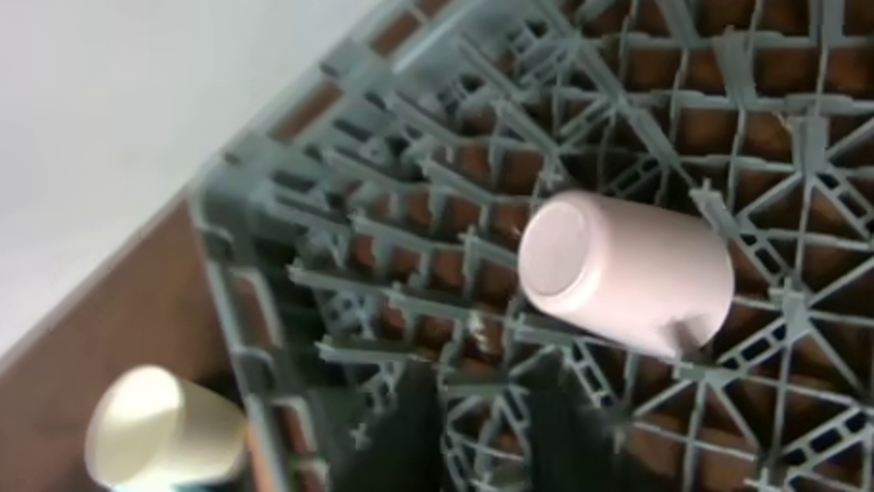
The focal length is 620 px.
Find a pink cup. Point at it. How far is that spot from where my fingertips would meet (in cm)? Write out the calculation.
Where the fingertips would meet: at (470, 411), depth ≈ 9.5 cm
Pink cup: at (628, 272), depth ≈ 26.9 cm
Ahead = object depth − fingertip depth = 26.9 − 9.5 = 17.4 cm
Right of the fingertips ≈ 6.8 cm
Down from the fingertips ≈ 0.4 cm
Total distance = √(ahead² + right² + down²) = √(17.4² + 6.8² + 0.4²) = 18.7 cm
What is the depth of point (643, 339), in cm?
29.1
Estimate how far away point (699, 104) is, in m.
0.366
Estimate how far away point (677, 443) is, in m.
0.324
